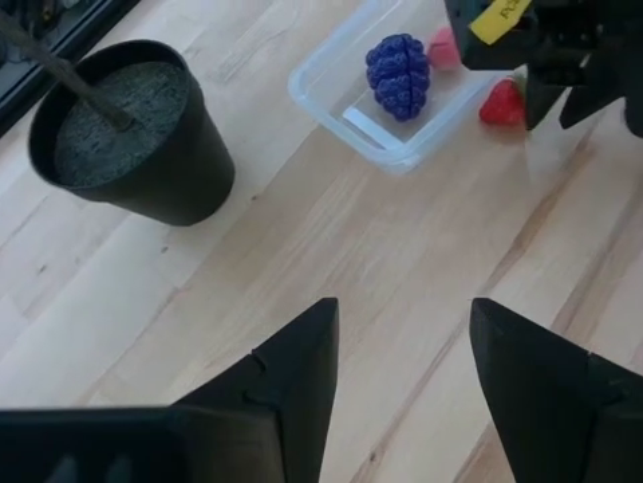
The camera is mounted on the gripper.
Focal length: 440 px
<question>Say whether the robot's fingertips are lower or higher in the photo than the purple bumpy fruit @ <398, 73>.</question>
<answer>Lower.</answer>
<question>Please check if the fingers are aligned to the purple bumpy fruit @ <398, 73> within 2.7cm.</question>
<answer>No.</answer>
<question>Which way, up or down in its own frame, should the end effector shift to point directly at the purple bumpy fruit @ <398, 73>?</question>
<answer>Up.</answer>
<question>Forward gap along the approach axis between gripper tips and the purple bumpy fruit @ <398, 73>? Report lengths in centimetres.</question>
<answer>About 24.2cm.</answer>
